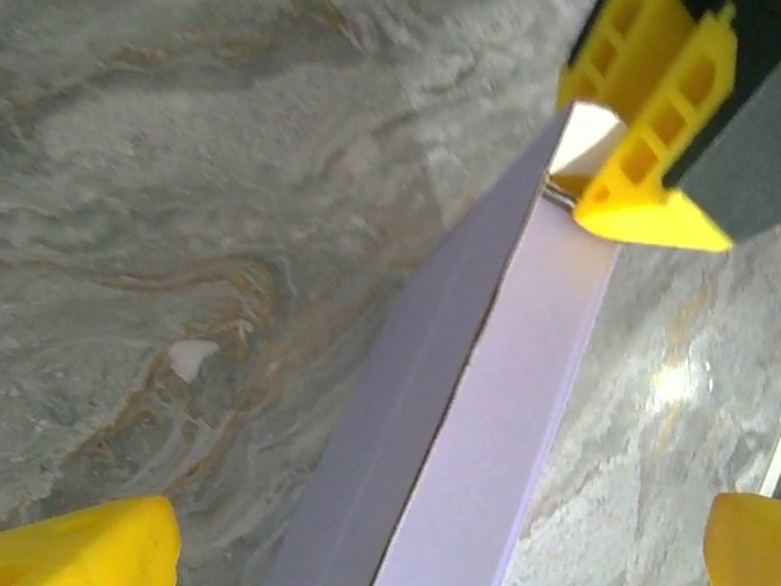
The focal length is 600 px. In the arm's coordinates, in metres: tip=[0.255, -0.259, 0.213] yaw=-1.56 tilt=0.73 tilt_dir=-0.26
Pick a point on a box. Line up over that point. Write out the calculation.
Box: at (462, 444)
Where the gripper would land: (394, 509)
Gap right in the picture ≈ 0.017 m
Gap up in the picture ≈ 0.014 m
Picture right, in the arm's axes = (cos(yaw), sin(yaw)) = (cos(-1.56), sin(-1.56)) = (0.011, -1.000)
Picture up, in the arm's axes = (-sin(yaw), cos(yaw)) = (1.000, 0.011)
Move = gap right · picture right + gap up · picture up = 0.017 · (0.011, -1.000) + 0.014 · (1.000, 0.011) = (0.014, -0.017) m
Goal = tip + move = (0.255, -0.259) + (0.014, -0.017) = (0.269, -0.276) m
Distance to move = √(0.014² + (-0.017)²) = 0.022 m
Already lined up (within 0.02 m)? 0.022 ≥ 0.02, so no
